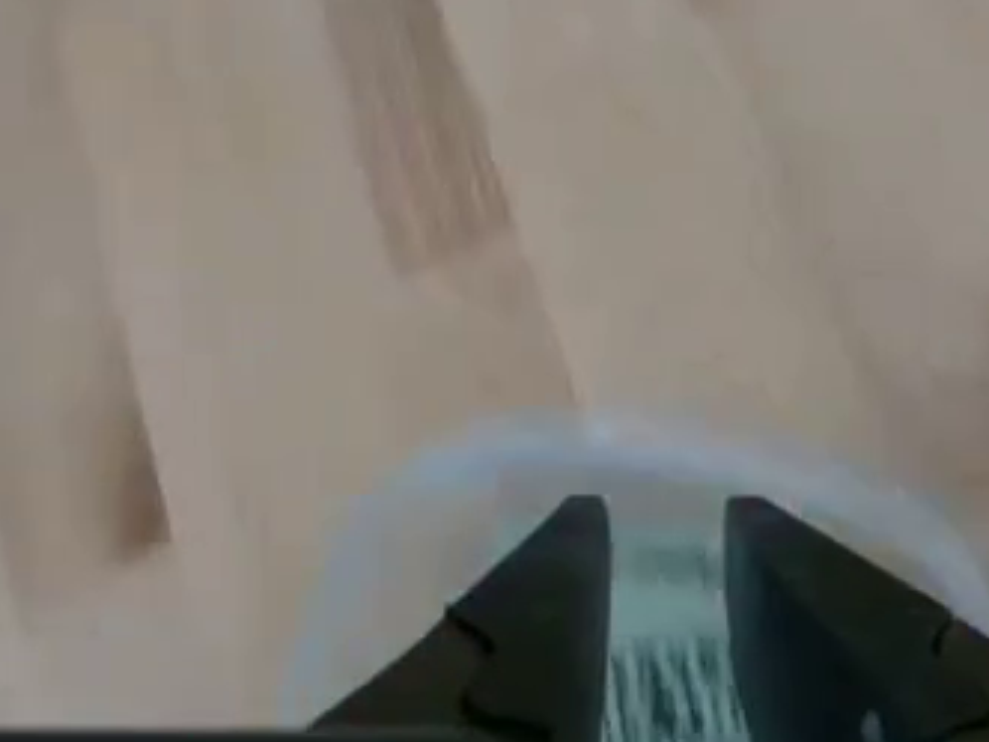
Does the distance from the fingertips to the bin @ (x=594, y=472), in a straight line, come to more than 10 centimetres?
No.
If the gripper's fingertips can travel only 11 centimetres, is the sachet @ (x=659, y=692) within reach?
Yes.
